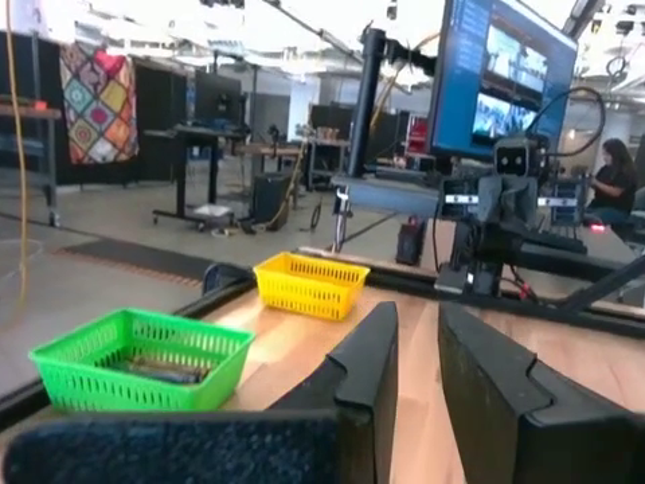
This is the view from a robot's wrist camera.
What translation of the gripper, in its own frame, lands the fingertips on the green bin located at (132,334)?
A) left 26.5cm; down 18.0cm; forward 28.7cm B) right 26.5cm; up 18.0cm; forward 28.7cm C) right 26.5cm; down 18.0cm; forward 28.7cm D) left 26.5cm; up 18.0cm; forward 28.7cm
A

